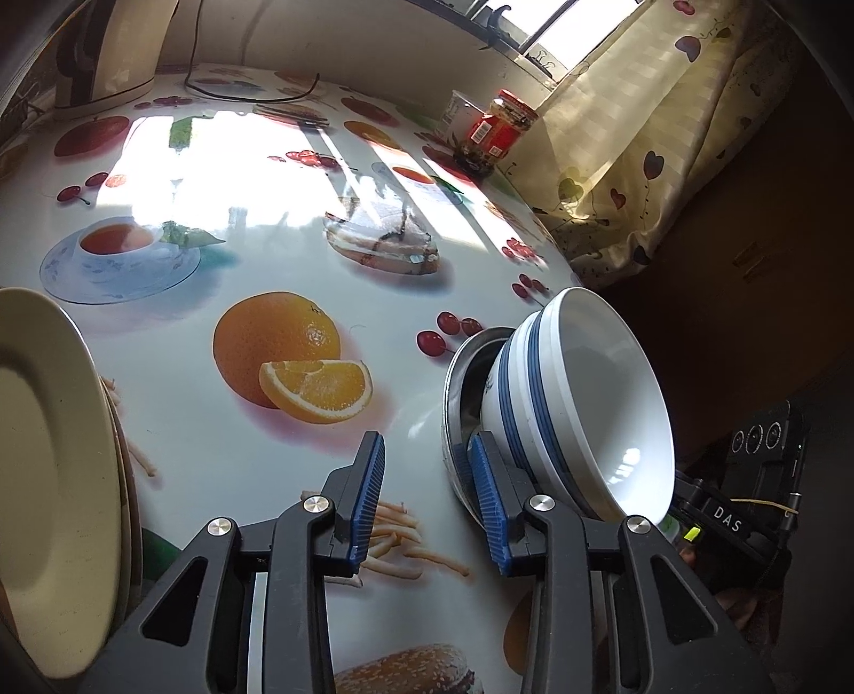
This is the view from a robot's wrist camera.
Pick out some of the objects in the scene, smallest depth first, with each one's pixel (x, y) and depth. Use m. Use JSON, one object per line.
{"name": "white bowl", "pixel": [607, 409], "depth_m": 0.157}
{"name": "glass jar", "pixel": [507, 117], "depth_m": 0.338}
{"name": "white container", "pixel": [460, 114], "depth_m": 0.395}

